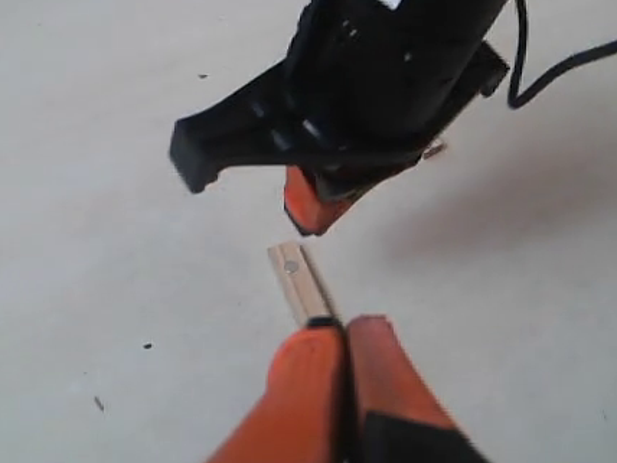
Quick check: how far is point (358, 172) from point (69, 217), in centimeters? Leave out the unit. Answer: 21.8
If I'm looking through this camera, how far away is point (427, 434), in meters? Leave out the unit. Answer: 0.082
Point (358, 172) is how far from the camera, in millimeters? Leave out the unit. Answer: 289
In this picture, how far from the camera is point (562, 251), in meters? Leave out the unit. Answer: 0.422
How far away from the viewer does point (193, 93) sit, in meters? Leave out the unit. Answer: 0.509
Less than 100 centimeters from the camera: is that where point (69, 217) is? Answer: yes
